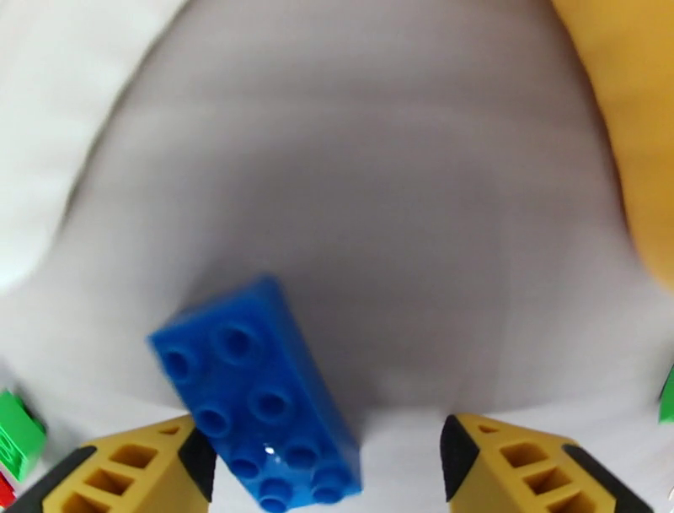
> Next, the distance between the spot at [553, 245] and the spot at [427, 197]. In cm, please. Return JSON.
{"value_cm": 4.1}
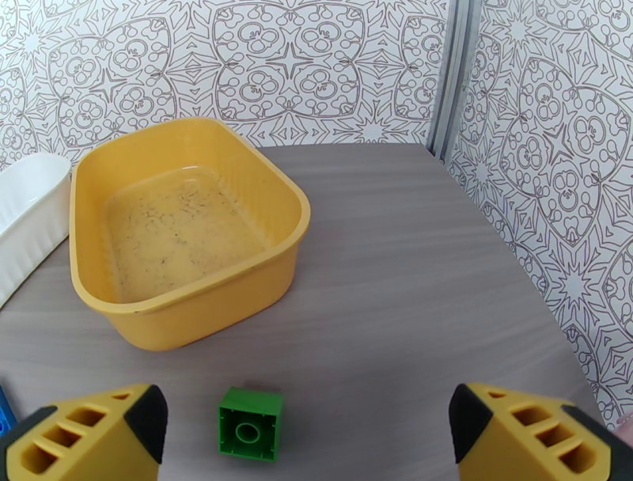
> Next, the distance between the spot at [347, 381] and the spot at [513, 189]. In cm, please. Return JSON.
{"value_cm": 31.5}
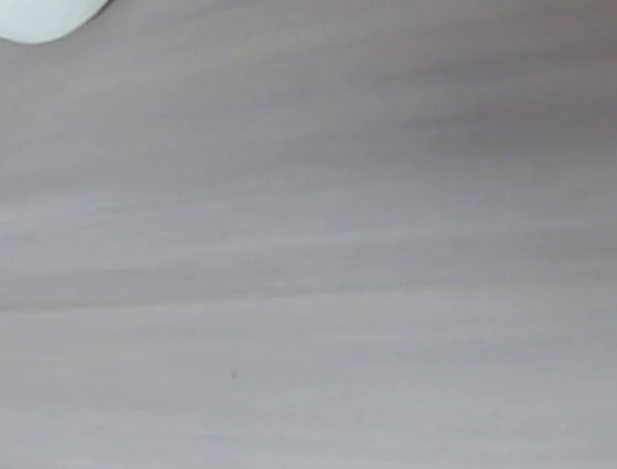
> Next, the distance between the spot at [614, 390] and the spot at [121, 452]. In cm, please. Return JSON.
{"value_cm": 16.9}
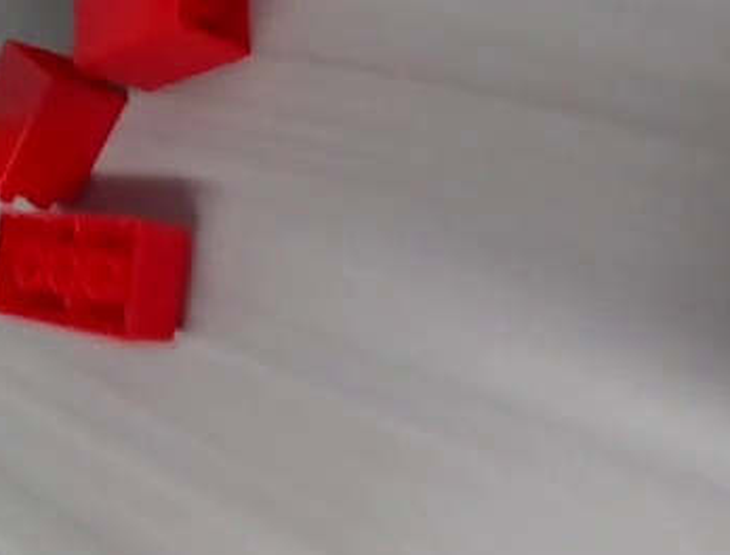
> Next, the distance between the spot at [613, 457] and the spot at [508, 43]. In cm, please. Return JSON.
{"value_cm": 9.7}
